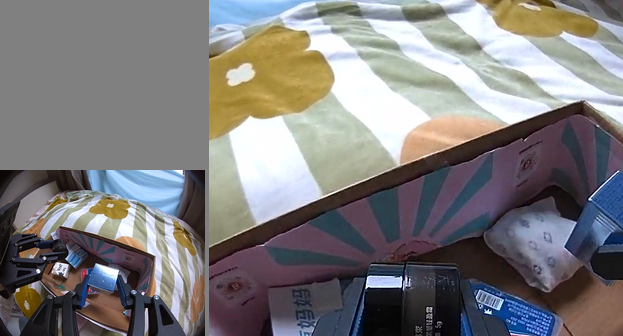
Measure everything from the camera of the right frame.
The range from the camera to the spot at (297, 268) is 7.5 in.
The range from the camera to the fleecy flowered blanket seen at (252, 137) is 13.1 in.
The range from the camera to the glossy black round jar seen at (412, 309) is 3.8 in.
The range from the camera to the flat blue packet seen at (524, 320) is 7.6 in.
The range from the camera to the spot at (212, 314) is 6.2 in.
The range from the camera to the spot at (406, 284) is 4.0 in.
